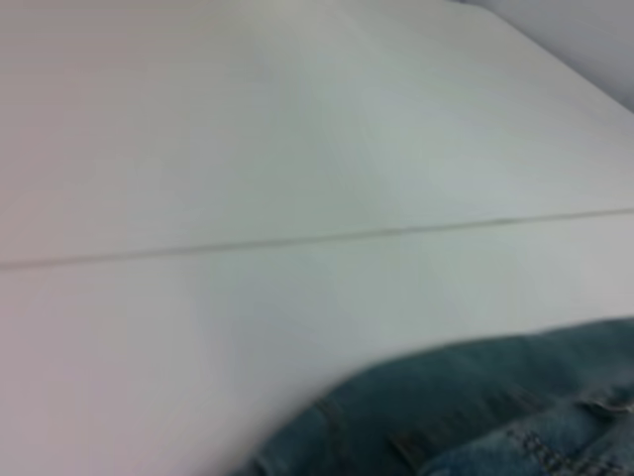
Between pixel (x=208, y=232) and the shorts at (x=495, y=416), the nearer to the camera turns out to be the shorts at (x=495, y=416).
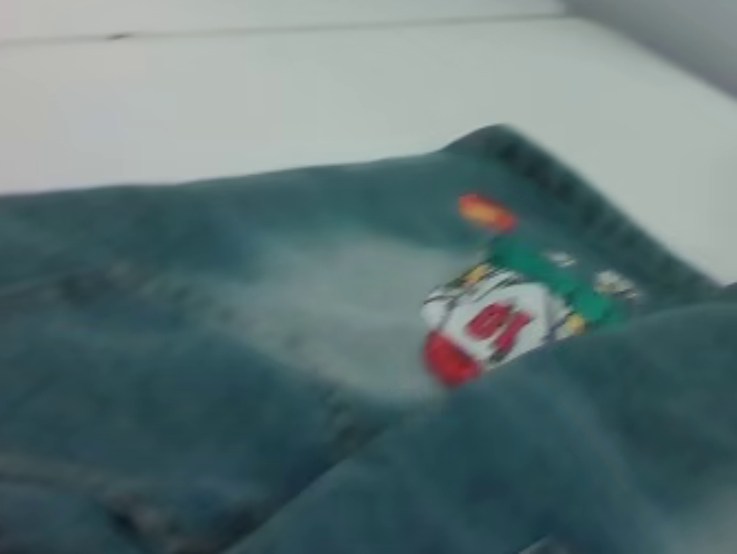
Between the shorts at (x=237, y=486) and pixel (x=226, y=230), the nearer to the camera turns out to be the shorts at (x=237, y=486).
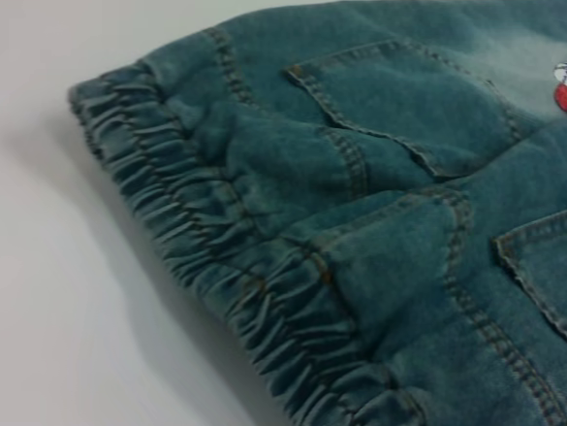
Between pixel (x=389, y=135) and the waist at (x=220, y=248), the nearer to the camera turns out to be the waist at (x=220, y=248).
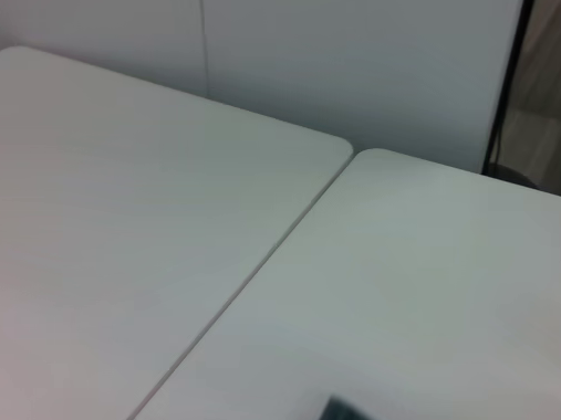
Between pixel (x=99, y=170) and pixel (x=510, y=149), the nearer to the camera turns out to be pixel (x=99, y=170).
